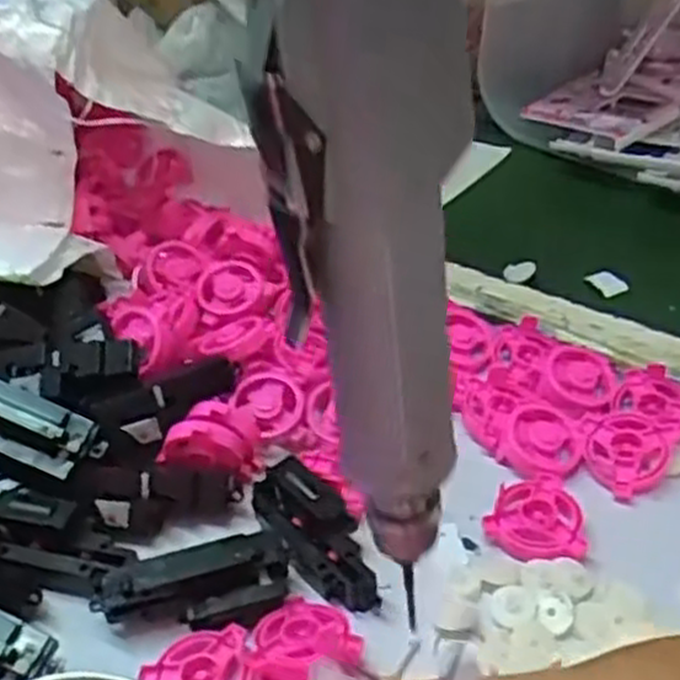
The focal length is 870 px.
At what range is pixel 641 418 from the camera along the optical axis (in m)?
0.52

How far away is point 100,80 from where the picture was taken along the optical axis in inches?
22.85

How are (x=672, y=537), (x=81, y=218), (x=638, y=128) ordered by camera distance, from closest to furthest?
(x=672, y=537) < (x=81, y=218) < (x=638, y=128)

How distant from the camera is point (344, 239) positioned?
8.14 inches

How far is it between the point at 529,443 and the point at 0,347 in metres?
0.33

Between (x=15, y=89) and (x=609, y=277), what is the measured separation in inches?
17.35

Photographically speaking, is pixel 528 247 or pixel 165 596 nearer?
pixel 165 596

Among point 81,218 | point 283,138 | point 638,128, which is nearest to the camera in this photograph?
point 283,138

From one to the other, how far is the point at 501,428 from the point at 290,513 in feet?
0.46

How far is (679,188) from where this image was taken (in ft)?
2.39

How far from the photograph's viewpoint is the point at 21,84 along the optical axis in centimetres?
56.6

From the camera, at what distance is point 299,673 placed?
0.41m

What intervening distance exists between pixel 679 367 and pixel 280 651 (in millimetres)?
319

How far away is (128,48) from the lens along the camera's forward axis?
62.2cm

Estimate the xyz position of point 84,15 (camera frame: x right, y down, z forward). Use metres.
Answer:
(-0.164, -0.207, 0.559)

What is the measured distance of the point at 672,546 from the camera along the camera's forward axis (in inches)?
18.83

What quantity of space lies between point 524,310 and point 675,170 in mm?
214

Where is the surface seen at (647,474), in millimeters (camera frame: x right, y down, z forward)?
(179, 78, 507)

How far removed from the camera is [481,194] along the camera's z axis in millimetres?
838

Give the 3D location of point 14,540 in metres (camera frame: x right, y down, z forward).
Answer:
(-0.184, 0.113, 0.480)

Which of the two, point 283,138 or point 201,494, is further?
point 201,494

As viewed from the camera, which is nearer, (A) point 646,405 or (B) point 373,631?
(B) point 373,631

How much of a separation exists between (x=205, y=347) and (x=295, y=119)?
41.4 centimetres
